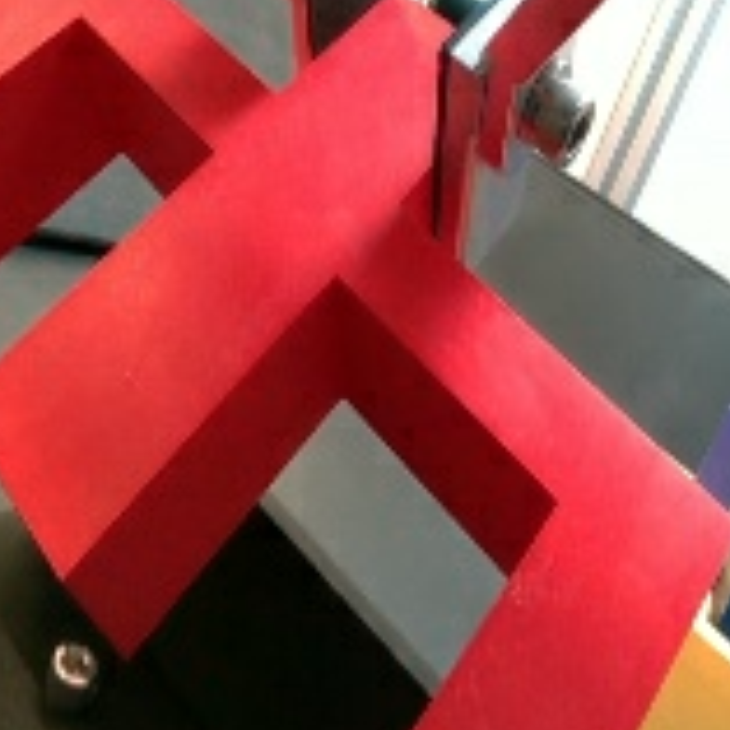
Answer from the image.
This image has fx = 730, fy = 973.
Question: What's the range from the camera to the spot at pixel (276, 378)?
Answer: about 11 centimeters

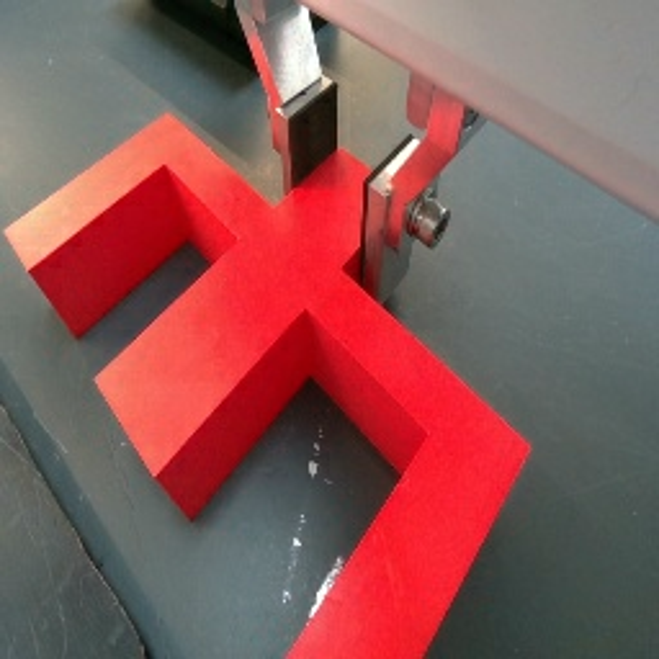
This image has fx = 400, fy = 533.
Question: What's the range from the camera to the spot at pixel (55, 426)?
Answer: about 13 centimeters

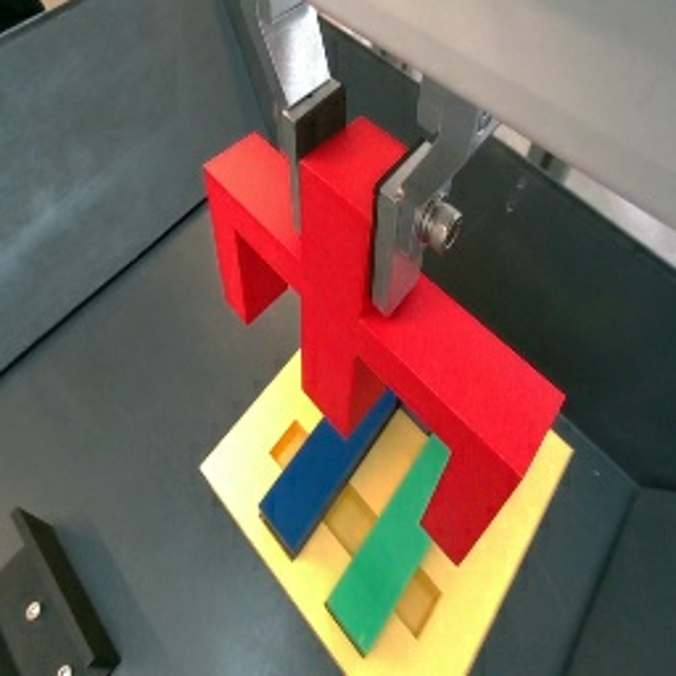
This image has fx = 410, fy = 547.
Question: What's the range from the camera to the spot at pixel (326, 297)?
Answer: about 15 centimeters

